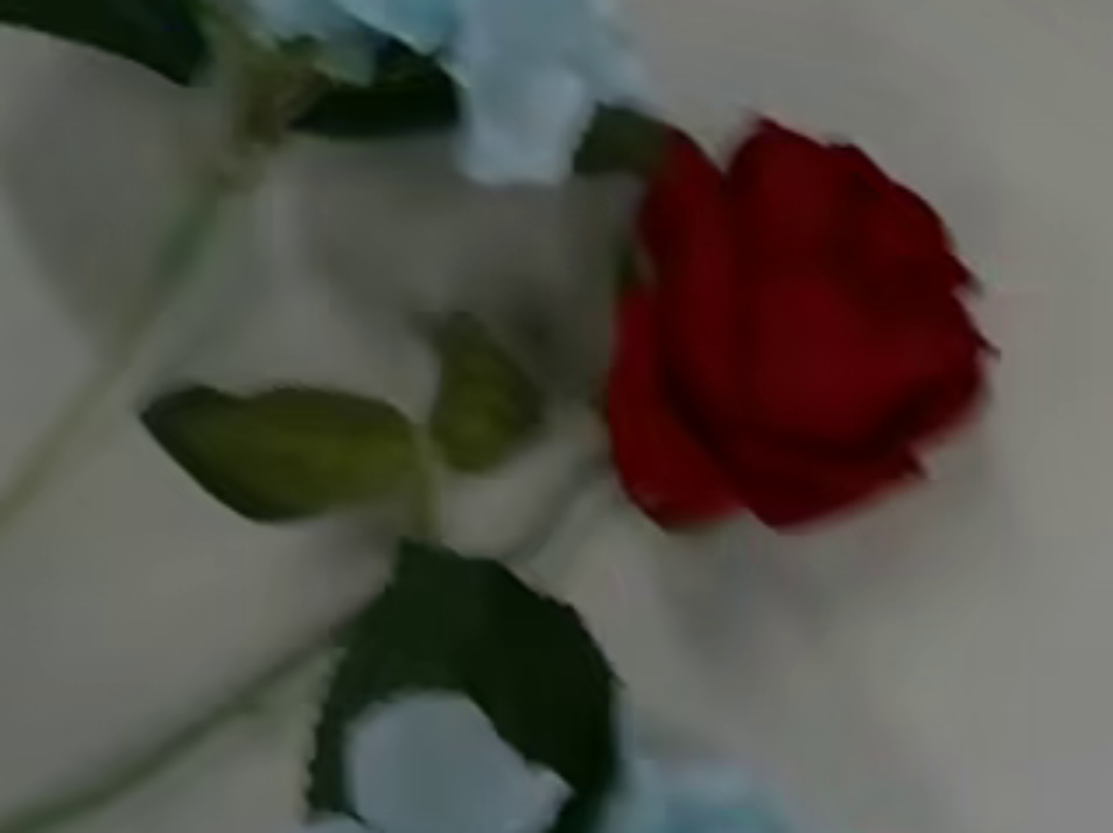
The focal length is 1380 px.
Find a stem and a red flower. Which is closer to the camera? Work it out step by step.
Stem: pixel (197, 229), depth ≈ 38.7 cm
Red flower: pixel (792, 330), depth ≈ 27.1 cm
Comparison: 27.1 < 38.7
Closer: red flower
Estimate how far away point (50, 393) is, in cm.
39.2
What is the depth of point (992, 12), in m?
0.332
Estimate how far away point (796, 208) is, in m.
0.278
